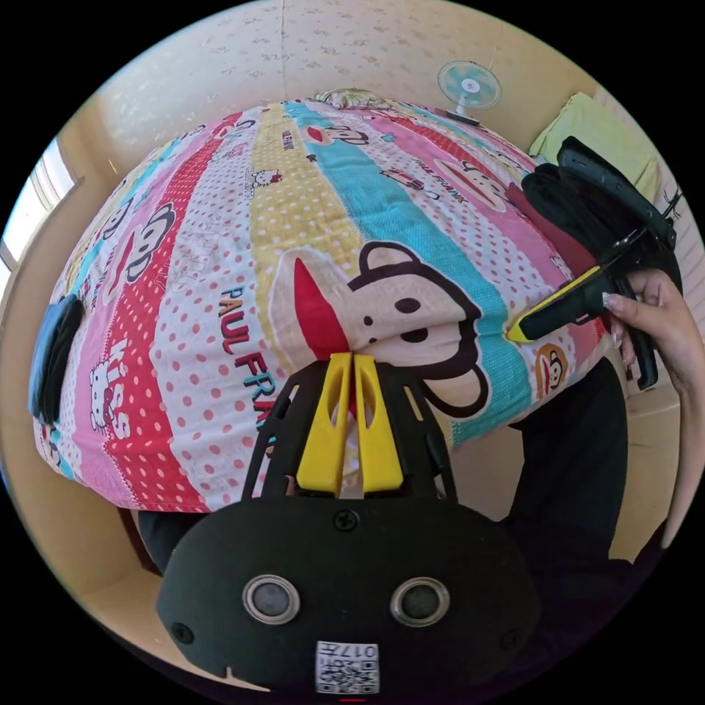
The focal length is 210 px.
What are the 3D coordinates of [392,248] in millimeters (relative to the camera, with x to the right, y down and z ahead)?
(37, -113, 190)

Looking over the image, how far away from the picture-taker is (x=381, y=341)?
157 mm

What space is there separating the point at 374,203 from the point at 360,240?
88 mm

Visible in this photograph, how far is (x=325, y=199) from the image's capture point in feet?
0.708

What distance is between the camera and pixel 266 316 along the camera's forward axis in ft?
0.514

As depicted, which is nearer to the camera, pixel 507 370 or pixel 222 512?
pixel 222 512

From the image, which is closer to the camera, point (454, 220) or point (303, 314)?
point (303, 314)

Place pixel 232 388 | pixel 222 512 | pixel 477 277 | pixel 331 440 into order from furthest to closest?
pixel 477 277 → pixel 232 388 → pixel 331 440 → pixel 222 512

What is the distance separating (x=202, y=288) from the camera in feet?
0.537

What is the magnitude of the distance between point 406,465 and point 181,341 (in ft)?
0.650

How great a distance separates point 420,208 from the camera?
0.754 feet

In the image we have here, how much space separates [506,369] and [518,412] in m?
0.049

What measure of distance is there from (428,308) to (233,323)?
164 millimetres

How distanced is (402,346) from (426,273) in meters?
0.083

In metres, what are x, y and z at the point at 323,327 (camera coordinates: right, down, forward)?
(-0.025, -0.026, 0.157)

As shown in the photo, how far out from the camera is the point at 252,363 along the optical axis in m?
0.146

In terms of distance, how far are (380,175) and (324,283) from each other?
0.265 meters

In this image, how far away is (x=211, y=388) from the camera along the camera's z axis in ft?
0.448

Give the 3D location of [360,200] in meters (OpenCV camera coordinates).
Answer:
(0.005, -0.207, 0.222)

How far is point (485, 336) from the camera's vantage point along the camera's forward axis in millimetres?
170

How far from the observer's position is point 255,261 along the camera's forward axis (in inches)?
6.91

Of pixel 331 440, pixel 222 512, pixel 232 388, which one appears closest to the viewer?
pixel 222 512

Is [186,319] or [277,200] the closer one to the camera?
[186,319]
